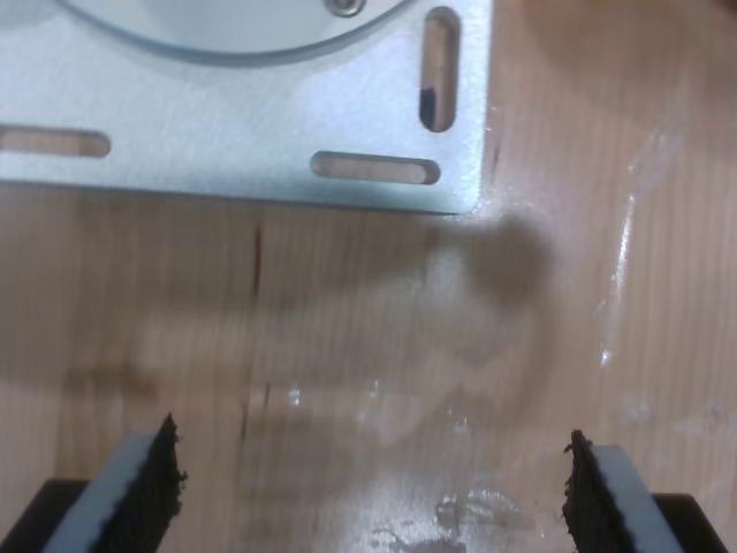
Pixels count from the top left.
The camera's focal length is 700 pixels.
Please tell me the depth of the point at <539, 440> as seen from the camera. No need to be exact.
around 7 inches
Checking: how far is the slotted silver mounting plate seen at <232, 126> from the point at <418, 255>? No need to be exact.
around 2 inches
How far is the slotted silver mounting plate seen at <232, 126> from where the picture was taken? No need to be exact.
around 6 inches
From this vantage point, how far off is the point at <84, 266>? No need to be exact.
around 6 inches
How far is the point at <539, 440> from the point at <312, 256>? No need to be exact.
around 3 inches
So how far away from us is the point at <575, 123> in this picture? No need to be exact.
around 7 inches
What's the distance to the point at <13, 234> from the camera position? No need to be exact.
around 6 inches
